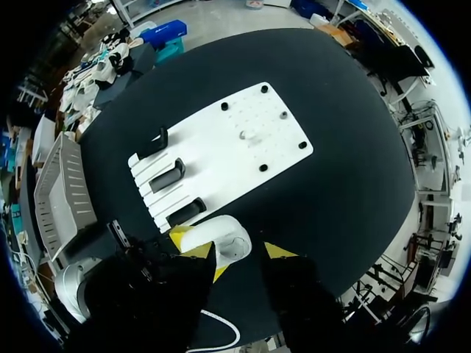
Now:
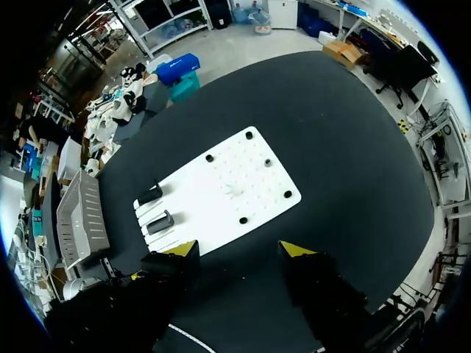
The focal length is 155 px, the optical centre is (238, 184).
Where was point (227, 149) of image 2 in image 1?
[242, 100]
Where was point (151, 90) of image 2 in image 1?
[138, 52]
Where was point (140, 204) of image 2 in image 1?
[140, 158]
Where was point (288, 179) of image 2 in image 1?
[301, 132]
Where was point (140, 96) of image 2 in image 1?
[127, 57]
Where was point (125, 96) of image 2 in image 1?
[110, 57]
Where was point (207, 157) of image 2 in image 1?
[223, 104]
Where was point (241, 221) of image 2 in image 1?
[261, 169]
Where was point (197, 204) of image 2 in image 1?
[211, 152]
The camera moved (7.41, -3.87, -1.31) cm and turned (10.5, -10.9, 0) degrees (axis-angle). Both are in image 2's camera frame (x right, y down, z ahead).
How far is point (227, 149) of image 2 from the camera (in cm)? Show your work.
Match in image 1: (242, 100)
Lens distortion: too large to triangulate
Depth by eye: about 26.9 cm
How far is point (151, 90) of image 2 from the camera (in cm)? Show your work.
Match in image 1: (138, 52)
Lens distortion: too large to triangulate
Depth by eye: about 54.9 cm
